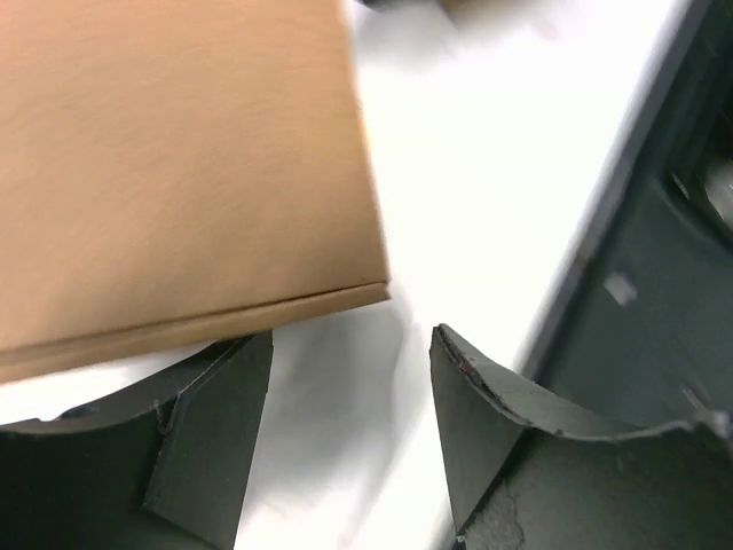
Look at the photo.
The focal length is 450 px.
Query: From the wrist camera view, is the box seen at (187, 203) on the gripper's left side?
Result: Yes
